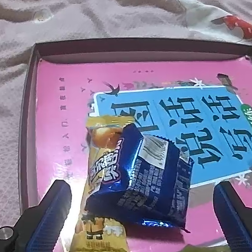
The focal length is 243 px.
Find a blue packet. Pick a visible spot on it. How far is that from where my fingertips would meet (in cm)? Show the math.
Where the fingertips would meet: at (144, 183), depth ~ 13.1 cm
Blue packet: at (145, 179), depth ~ 14.9 cm
Ahead = object depth - fingertip depth = 14.9 - 13.1 = 1.8 cm
Right of the fingertips ~ 0.1 cm
Down from the fingertips ~ 0.2 cm
Straight-line distance = sqrt(ahead**2 + right**2 + down**2) = sqrt(1.8**2 + 0.1**2 + 0.2**2) = 1.8 cm
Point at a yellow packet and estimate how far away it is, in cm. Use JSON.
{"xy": [99, 216], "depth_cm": 14.3}
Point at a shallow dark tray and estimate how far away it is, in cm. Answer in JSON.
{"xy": [27, 126], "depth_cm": 17.9}
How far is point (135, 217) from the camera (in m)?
0.15
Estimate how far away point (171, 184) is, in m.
0.16
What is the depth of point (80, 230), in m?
0.14
